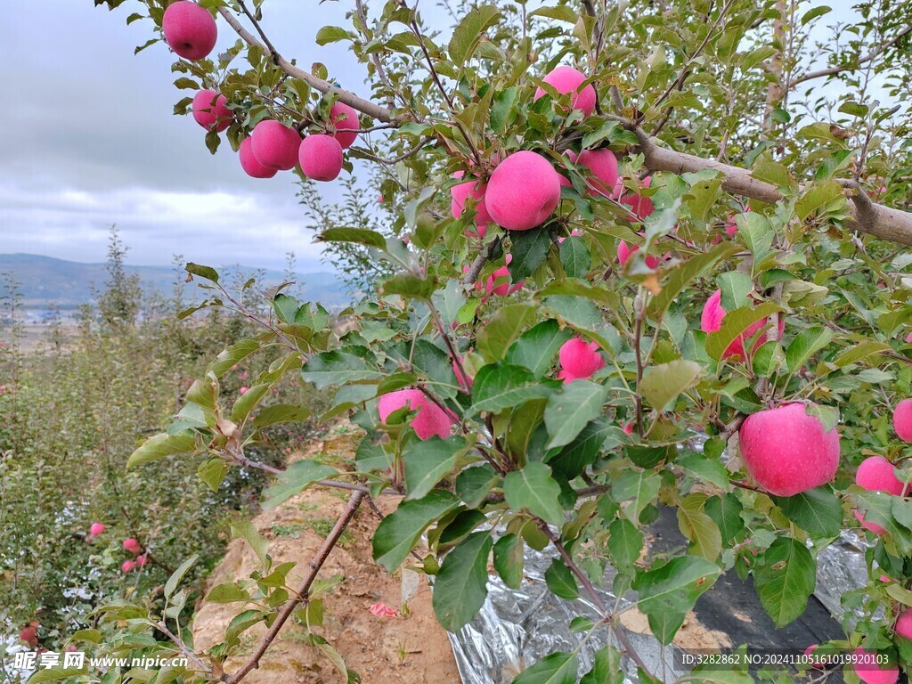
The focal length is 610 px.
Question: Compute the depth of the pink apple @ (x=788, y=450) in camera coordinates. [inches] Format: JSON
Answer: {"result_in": 19.9}

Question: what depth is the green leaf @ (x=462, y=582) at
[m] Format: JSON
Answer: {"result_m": 0.439}

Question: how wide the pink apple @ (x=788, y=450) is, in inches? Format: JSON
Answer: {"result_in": 3.2}

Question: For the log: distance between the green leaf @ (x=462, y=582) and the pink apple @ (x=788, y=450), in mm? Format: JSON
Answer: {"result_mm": 292}

